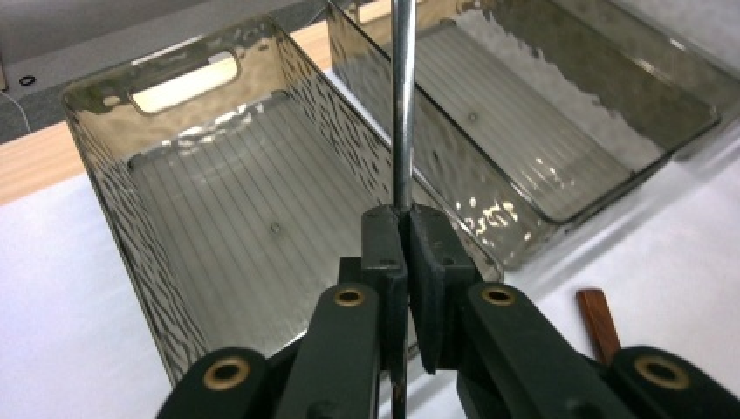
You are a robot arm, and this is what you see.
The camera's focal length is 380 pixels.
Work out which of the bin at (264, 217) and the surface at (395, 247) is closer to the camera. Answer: Measured from the camera, the closer of the bin at (264, 217) and the surface at (395, 247) is the surface at (395, 247).
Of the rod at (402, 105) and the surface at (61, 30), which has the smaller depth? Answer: Of the rod at (402, 105) and the surface at (61, 30), the shallower in depth is the rod at (402, 105).
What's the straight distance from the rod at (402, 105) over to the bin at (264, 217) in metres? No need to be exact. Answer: The distance from the rod at (402, 105) to the bin at (264, 217) is 0.21 m.
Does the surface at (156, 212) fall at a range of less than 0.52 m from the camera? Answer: Yes
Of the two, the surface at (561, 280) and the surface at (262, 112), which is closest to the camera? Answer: Out of the surface at (561, 280) and the surface at (262, 112), closest to the camera is the surface at (561, 280).
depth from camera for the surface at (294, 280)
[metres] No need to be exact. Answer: The surface at (294, 280) appears at a camera distance of 0.26 m.
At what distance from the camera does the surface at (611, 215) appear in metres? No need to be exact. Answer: Seen from the camera, the surface at (611, 215) lies at a depth of 0.29 m.
